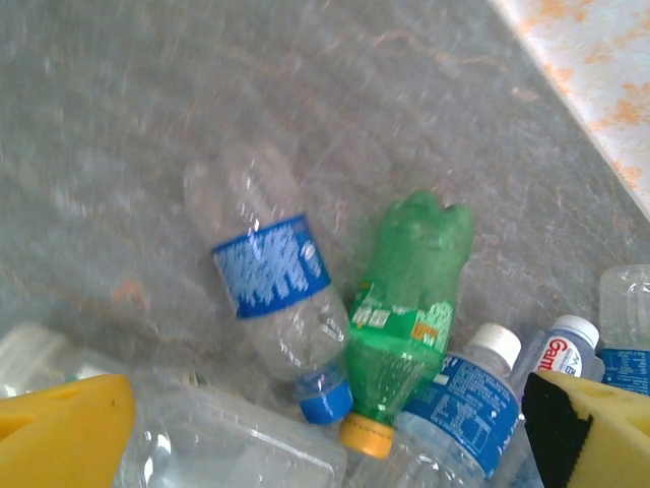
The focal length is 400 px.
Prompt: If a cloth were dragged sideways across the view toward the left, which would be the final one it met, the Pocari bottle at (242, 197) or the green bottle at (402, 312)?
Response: The Pocari bottle.

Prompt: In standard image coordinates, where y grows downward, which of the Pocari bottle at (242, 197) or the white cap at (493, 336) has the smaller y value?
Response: The Pocari bottle.

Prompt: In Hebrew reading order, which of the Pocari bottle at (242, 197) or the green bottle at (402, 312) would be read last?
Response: The Pocari bottle.

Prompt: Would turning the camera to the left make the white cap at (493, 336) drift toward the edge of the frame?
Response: Yes.

